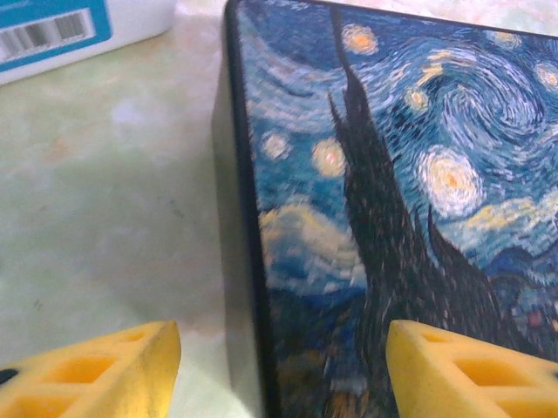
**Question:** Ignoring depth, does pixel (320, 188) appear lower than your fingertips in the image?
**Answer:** No.

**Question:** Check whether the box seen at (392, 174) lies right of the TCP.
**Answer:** Yes

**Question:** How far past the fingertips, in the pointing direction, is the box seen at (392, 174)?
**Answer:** Roughly 2.2 in ahead of the tips.

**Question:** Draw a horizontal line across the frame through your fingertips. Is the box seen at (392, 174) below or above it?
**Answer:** In the frame, the box seen at (392, 174) is above the fingertips.

